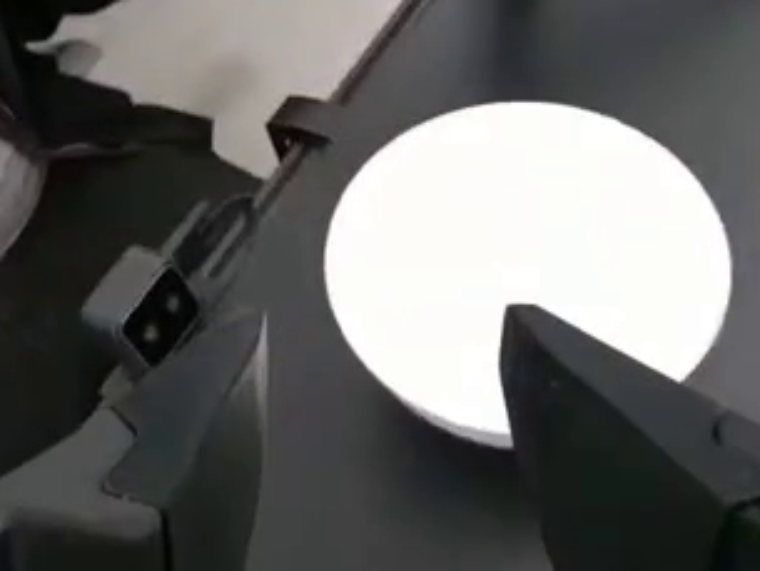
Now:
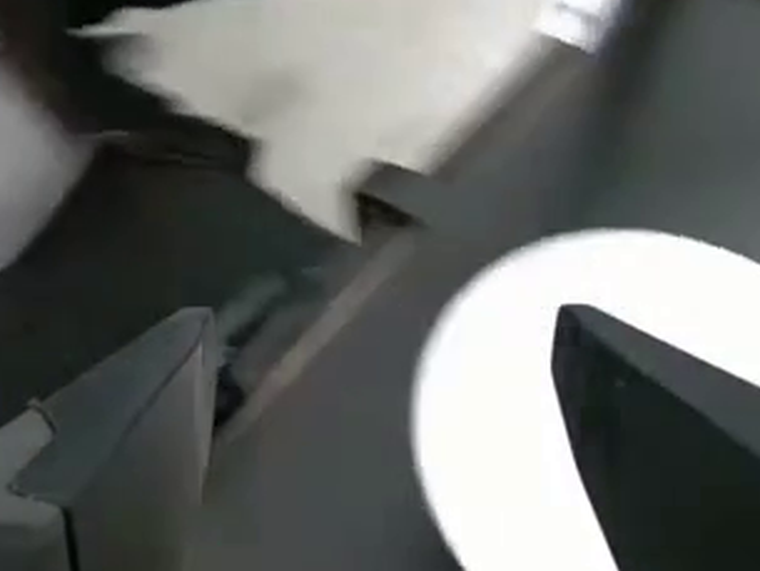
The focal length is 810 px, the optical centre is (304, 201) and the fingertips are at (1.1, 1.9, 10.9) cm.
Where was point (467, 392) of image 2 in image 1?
[384, 274]
